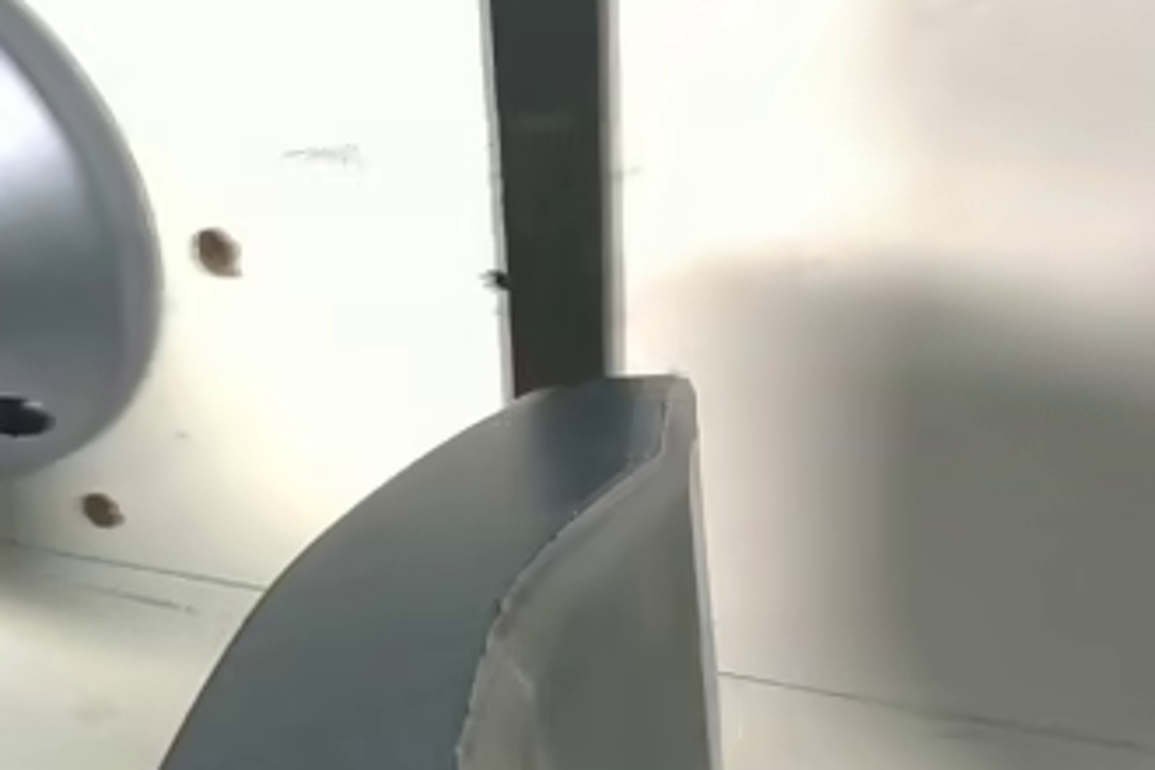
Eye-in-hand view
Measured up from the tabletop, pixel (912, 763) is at 0 centimetres.
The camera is 20 centimetres above the tabletop.
